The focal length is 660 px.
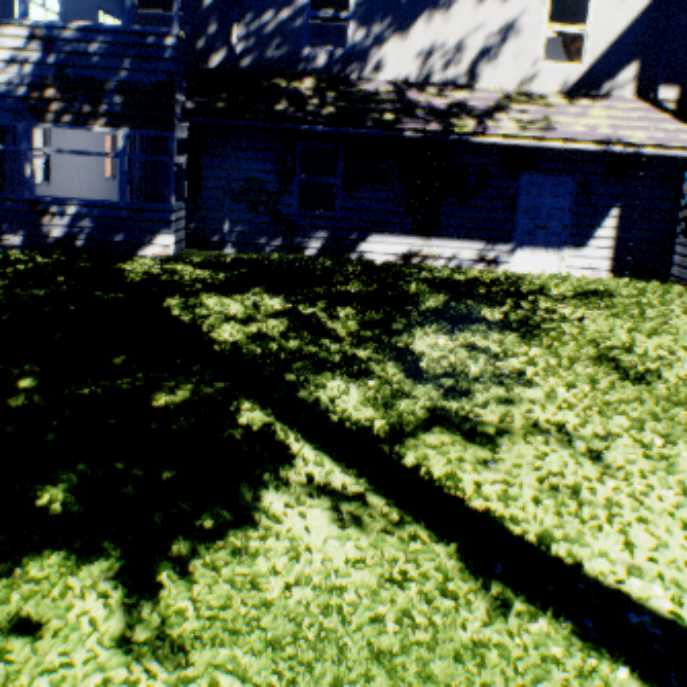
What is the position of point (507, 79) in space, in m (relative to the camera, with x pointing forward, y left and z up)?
(13.56, -3.49, 5.70)

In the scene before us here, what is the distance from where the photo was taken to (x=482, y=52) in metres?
13.4

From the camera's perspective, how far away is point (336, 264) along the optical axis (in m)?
13.8

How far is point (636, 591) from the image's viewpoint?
5582 mm

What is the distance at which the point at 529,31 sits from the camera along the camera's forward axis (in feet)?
43.5

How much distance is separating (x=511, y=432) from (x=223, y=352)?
3834 mm

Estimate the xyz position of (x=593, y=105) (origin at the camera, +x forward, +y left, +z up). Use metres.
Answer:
(13.35, -5.22, 5.02)

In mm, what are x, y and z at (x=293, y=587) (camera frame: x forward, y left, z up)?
(5294, 392, -1821)

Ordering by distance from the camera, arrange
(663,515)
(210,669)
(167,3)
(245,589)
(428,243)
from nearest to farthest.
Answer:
1. (210,669)
2. (245,589)
3. (663,515)
4. (428,243)
5. (167,3)

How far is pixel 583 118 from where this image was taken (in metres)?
13.1

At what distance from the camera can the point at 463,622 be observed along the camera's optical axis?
5.07 meters

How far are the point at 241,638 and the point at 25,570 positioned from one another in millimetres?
1708

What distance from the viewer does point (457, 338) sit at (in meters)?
9.95

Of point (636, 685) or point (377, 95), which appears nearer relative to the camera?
point (636, 685)

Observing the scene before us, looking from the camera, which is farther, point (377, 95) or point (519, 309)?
point (377, 95)

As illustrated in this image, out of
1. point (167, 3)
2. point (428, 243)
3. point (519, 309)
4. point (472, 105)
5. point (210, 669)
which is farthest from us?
point (167, 3)

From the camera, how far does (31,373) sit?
25.8ft

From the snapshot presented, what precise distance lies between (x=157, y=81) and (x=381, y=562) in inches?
423

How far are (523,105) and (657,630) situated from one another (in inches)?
425

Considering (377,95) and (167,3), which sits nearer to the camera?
(377,95)

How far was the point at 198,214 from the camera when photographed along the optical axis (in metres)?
14.5

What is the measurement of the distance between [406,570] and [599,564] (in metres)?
1.67

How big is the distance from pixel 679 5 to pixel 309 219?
8.96 m
